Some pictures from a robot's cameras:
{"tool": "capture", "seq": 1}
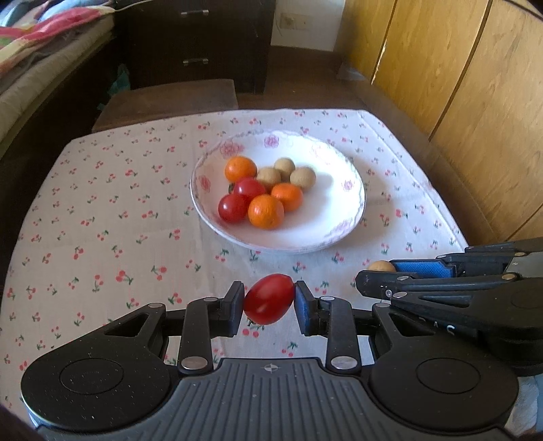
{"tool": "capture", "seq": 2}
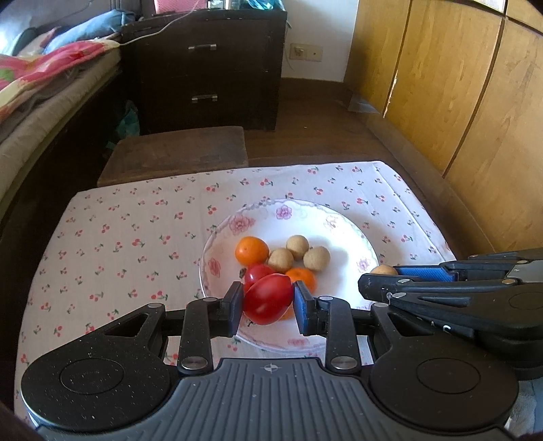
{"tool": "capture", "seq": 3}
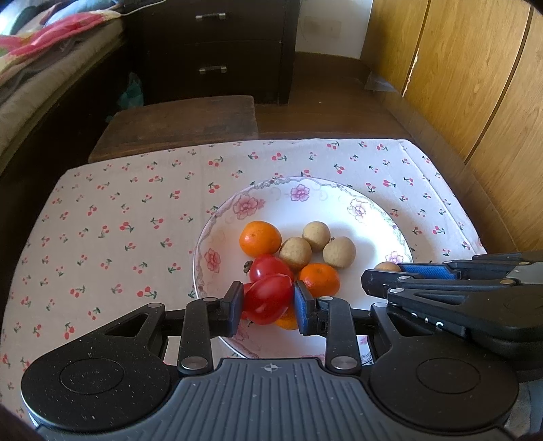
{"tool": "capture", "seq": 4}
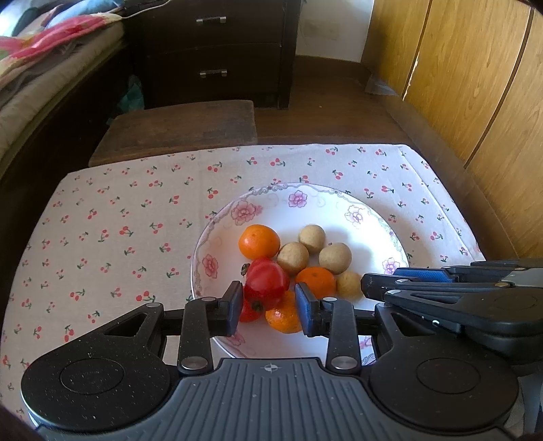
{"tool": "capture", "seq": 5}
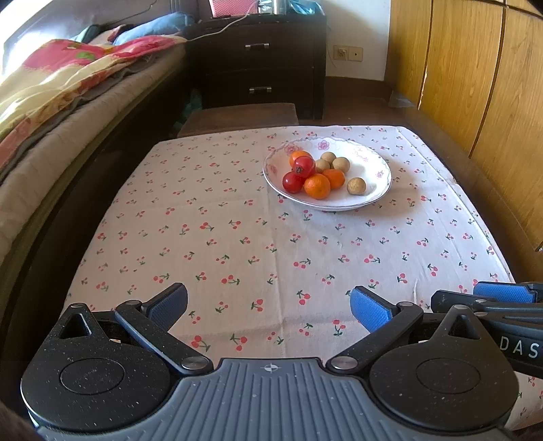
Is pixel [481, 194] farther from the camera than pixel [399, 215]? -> Yes.
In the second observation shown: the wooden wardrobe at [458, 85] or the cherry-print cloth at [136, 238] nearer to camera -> cherry-print cloth
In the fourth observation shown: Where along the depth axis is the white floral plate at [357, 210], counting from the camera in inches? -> 9.8
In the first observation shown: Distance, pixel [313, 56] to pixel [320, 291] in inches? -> 55.3
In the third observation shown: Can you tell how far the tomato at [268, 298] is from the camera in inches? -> 5.6
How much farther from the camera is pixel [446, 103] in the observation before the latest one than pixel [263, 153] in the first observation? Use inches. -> 11.7
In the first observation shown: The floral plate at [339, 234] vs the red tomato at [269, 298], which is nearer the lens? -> red tomato
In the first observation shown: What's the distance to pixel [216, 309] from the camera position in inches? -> 4.3
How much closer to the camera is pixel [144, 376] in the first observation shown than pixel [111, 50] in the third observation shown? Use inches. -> 17.6
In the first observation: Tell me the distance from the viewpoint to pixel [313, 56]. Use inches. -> 46.1
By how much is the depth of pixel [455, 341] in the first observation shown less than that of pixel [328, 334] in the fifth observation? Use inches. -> 6.4
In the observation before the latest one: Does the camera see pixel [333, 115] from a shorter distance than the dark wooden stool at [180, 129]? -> No.
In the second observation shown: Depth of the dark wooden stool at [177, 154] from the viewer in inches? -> 17.0
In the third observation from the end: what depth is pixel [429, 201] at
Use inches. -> 11.4
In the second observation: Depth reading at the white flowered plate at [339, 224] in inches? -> 11.9
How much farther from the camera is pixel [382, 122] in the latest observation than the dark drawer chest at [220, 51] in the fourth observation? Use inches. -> 16.4
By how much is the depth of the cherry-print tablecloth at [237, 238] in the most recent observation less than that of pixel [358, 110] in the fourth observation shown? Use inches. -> 25.8
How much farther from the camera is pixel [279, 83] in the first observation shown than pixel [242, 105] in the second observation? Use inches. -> 5.8
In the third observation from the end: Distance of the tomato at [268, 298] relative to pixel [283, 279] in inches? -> 0.6
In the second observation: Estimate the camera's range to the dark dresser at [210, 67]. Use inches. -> 29.3
